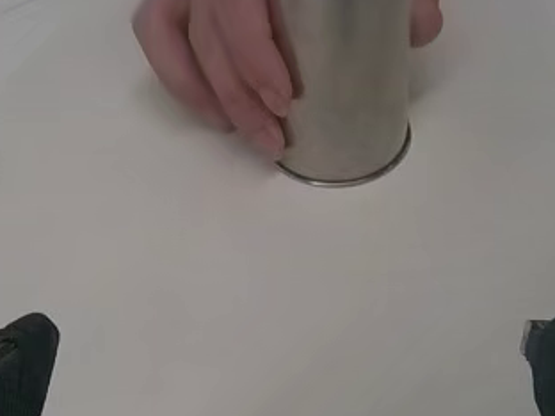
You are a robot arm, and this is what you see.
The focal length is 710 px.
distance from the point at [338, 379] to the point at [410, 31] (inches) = 5.1
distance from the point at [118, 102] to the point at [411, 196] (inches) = 5.2
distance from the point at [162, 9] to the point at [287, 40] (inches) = 2.3
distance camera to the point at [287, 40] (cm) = 23.8
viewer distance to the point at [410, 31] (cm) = 26.1
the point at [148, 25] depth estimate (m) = 0.270
